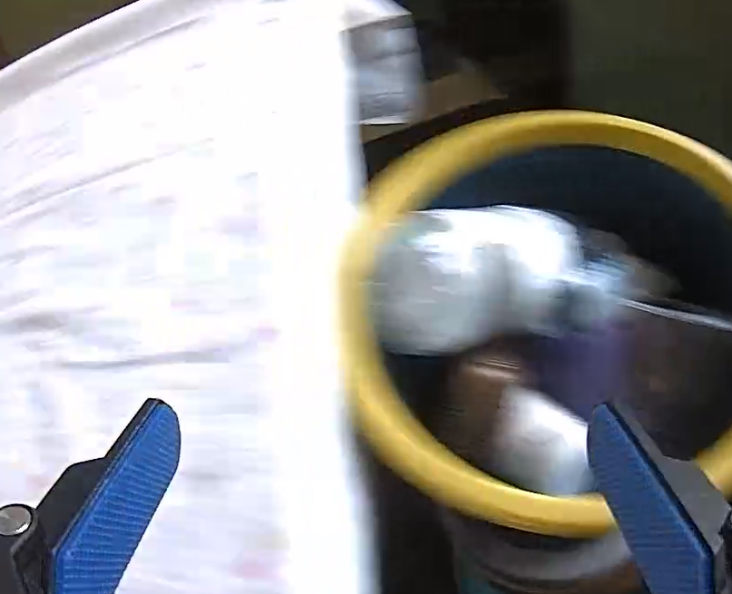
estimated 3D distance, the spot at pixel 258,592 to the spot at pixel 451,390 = 14 centimeters.
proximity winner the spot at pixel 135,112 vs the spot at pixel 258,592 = The spot at pixel 258,592.
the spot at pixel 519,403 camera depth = 25 centimeters.
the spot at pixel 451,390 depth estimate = 26 centimeters.
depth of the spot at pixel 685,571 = 7 centimeters.
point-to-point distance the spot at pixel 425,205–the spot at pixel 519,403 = 12 centimeters.
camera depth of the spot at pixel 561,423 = 24 centimeters.
